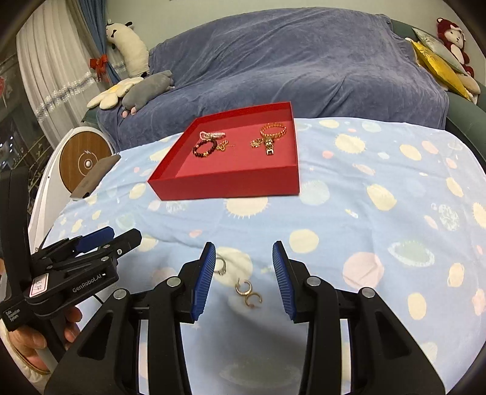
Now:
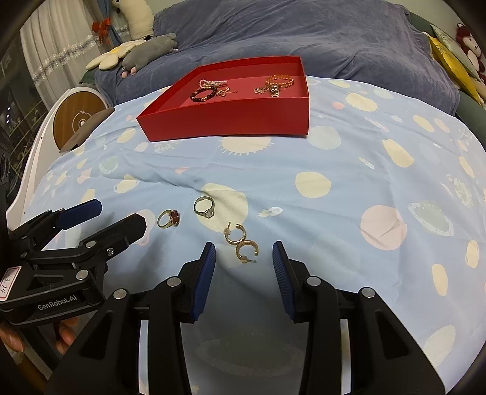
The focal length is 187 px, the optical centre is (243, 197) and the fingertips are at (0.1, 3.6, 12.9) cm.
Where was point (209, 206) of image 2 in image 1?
[222, 266]
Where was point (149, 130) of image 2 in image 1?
[159, 191]
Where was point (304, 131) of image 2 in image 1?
[296, 191]
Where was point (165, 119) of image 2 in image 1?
[174, 185]
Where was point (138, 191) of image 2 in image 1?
[159, 250]
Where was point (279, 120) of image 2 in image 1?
[274, 183]
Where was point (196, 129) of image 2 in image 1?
[202, 191]
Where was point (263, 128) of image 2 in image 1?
[261, 190]
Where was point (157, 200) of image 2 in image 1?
[176, 259]
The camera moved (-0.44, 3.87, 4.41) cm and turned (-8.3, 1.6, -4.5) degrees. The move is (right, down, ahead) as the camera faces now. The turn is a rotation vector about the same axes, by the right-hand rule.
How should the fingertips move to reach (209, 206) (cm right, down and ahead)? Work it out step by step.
Match in image 1: (222, 266)
Lens distortion: too large to triangulate
Depth ≈ 17.1 cm
Right of the camera = (x − centre x) × depth ÷ focal length = (209 − 243) × 17.1 ÷ 187 = -3.1 cm
Down from the camera = (y − centre y) × depth ÷ focal length = (206 − 197) × 17.1 ÷ 187 = 0.8 cm
Offset = (right, down, depth) − fingertips = (-3.1, 0.8, 17.1) − (0.1, 3.6, 12.9) = (-3.2, -2.8, 4.2) cm
Would closing now pinch that exact spot? no
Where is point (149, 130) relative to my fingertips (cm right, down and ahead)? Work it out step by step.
Match in image 1: (159, 191)
Lens distortion: too large to triangulate
Depth ≈ 24.7 cm
Right of the camera ≈ -14.3 cm
Down from the camera ≈ -10.2 cm
Offset = (right, down, depth) − fingertips = (-14.3, -10.2, 24.7) − (0.1, 3.6, 12.9) = (-14.4, -13.8, 11.8) cm
Would closing now pinch that exact spot? no
